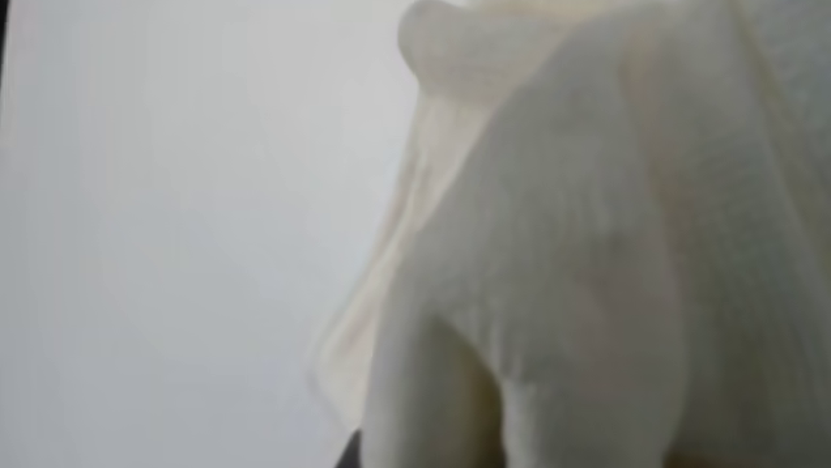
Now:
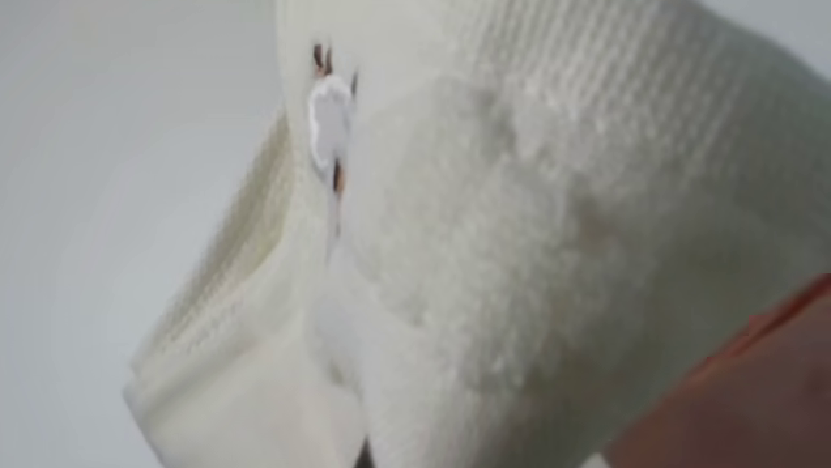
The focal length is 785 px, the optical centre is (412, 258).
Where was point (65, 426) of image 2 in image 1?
[213, 29]
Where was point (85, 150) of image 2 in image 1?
out of view
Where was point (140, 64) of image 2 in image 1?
out of view
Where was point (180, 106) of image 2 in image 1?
out of view
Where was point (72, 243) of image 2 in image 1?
out of view
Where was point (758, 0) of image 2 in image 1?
out of view
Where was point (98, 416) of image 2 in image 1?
out of view
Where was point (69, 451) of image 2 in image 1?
[222, 63]
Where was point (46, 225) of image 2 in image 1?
out of view
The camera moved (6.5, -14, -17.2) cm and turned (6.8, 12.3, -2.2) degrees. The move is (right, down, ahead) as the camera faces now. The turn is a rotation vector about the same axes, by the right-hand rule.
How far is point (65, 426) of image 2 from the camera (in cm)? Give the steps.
Same point in image 1: (213, 29)
Lens distortion: small
With the camera's turn undone = (213, 29) rotated by (-6.8, -12.3, 2.2) degrees = (37, 102)
Disparity in y = 102 - 426 = -324 px
Pixels from centre = 102 - 258 = -156 px
Depth = (focal length × move down - pixels from centre × move ahead) / disparity = (785 × (-14) - (-156) × (-17.2)) / (-324) = (-10990 - 2683.2) / (-324) = -13673.2 / (-324) = 42.2 cm
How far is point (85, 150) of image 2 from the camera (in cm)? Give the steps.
Same point in image 1: out of view, so can't triangulate
Estimated depth ≈ 45.4 cm
